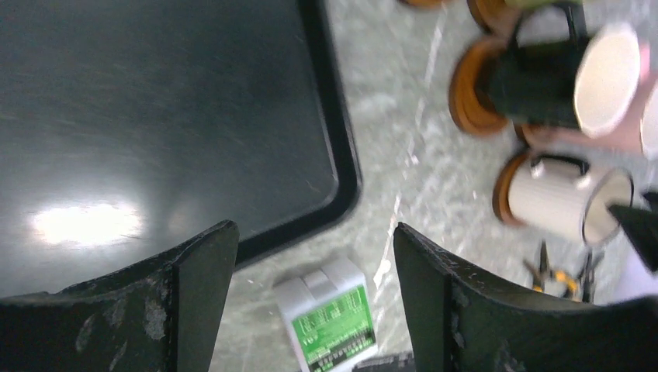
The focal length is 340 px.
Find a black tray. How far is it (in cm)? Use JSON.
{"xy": [155, 116], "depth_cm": 24.6}
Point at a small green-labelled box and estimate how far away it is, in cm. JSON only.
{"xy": [329, 321], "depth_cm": 31.7}
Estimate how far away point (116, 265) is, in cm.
26.2
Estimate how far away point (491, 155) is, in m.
0.41
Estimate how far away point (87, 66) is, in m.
0.22
